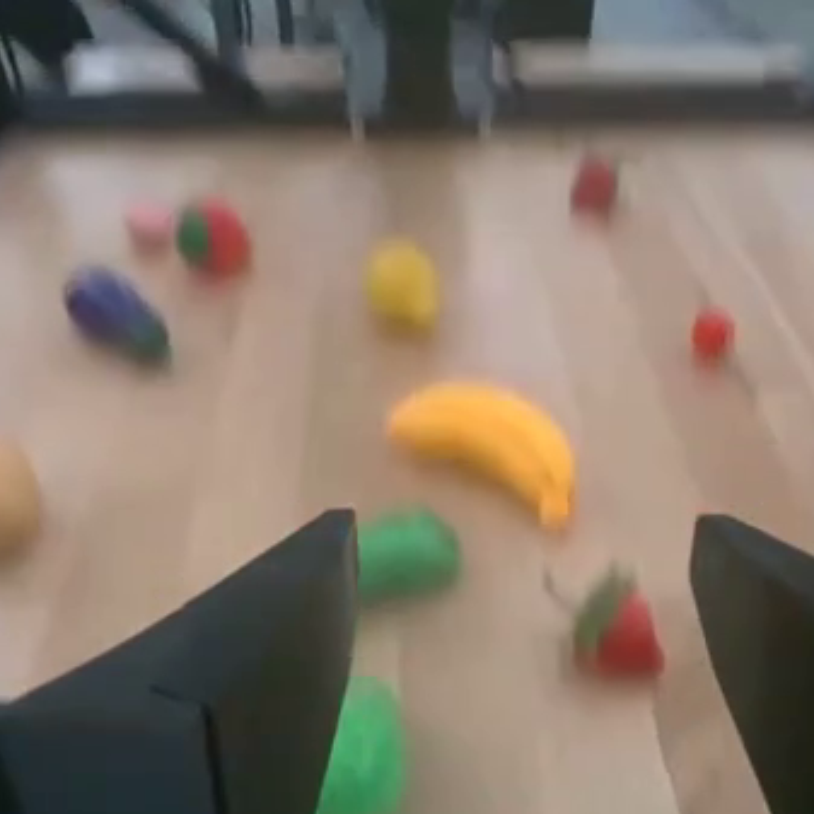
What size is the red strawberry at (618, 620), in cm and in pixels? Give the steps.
Actual size: about 3.8 cm
Edge pixels: (618, 571), (618, 675)
Apparent size = 675 - 571 = 104 px
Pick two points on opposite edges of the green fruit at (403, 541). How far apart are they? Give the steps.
Actual size: about 3.3 cm
Edge pixels: (398, 512), (413, 593)
Apparent size = sqrt((413 - 398)^2 + (593 - 512)^2) = 82 px
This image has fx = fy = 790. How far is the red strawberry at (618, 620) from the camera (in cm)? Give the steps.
Depth = focal length * actual size / apparent size = 790 * 3.8 / 104 = 28.9 cm
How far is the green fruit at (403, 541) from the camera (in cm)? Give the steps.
Depth = focal length * actual size / apparent size = 790 * 3.3 / 82 = 31.8 cm
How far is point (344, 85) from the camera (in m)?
0.69
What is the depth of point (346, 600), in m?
0.10
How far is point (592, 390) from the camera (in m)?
0.42
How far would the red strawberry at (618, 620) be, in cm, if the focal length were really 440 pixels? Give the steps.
Depth = focal length * actual size / apparent size = 440 * 3.8 / 104 = 16.1 cm
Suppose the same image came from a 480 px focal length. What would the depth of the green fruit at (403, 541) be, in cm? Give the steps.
Depth = focal length * actual size / apparent size = 480 * 3.3 / 82 = 19.3 cm
